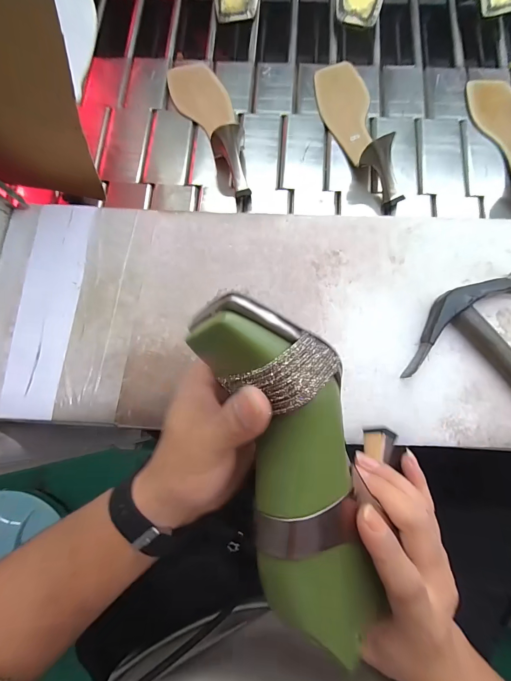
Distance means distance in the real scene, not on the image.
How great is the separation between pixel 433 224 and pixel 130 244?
0.346 metres

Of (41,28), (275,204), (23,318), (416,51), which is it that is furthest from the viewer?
(416,51)

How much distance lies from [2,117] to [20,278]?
0.154 meters

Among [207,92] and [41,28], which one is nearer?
[41,28]

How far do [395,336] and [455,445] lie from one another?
0.393ft

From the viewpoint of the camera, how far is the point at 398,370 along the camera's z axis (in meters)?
0.337

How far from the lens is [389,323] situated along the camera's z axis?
350mm

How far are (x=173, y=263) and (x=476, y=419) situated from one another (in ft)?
1.166

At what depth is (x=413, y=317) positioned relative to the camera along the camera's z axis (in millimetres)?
350

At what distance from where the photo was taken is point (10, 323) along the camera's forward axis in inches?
13.82

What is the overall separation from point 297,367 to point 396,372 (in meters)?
0.205

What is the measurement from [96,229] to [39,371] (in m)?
0.171

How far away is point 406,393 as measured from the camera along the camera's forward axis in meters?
0.331

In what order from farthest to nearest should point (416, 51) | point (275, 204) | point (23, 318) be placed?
point (416, 51) → point (275, 204) → point (23, 318)

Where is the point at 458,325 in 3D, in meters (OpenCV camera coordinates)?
(0.208, -0.015, 0.335)

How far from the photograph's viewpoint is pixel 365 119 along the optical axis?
463 mm

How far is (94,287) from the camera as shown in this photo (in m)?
0.362

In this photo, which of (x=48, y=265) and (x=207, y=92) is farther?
(x=207, y=92)

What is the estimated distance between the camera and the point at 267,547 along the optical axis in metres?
0.182

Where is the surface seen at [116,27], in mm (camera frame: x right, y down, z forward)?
(-252, -566, 591)

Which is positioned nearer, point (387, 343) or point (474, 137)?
point (387, 343)

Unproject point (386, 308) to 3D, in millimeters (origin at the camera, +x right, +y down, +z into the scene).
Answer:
(142, -34, 352)

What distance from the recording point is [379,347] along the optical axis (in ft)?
1.131
